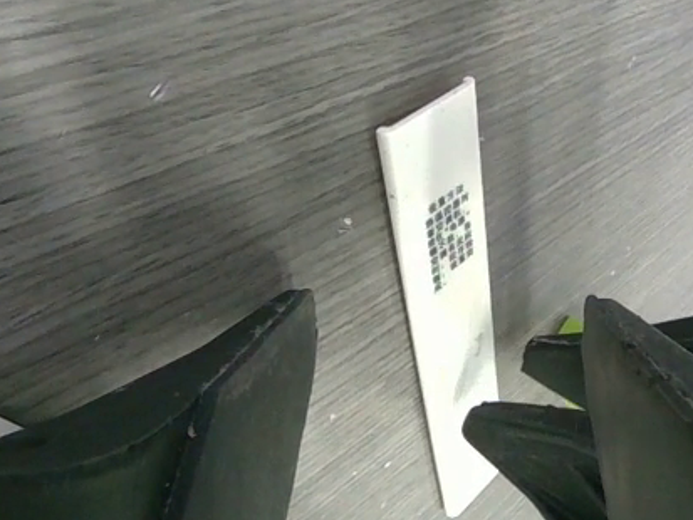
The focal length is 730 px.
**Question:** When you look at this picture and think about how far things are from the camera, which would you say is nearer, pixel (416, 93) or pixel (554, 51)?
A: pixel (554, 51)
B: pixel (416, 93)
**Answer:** B

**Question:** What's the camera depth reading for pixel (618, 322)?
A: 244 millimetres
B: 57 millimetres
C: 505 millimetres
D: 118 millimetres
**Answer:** D

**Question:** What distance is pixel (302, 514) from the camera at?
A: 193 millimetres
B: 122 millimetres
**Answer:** A

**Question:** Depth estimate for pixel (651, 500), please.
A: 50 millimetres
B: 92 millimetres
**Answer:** B

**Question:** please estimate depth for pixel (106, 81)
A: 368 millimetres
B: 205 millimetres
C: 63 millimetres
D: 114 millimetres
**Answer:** D

